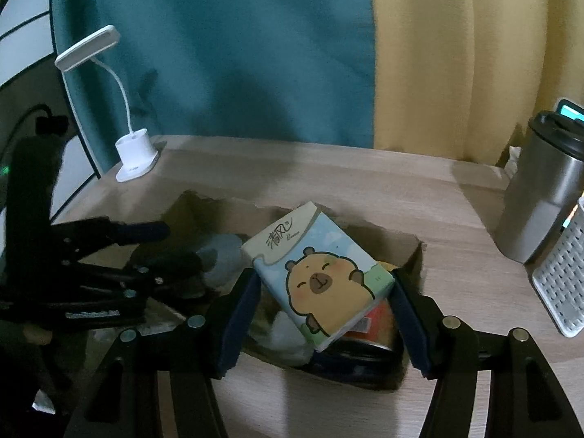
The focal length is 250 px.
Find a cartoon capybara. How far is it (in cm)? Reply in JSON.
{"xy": [327, 291], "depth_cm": 10.2}
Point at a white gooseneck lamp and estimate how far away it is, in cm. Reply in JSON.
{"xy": [137, 153], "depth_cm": 42.8}
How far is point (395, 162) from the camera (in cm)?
41.3
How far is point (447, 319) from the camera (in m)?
0.074
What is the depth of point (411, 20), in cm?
26.3
